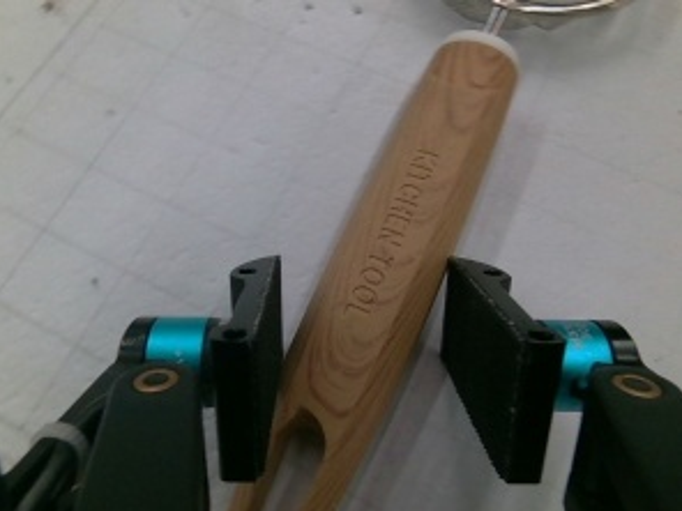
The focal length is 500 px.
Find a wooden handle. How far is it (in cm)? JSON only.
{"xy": [367, 314], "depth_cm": 9.8}
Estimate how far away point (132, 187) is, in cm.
12.6
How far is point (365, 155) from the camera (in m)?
0.129
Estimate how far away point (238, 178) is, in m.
0.127
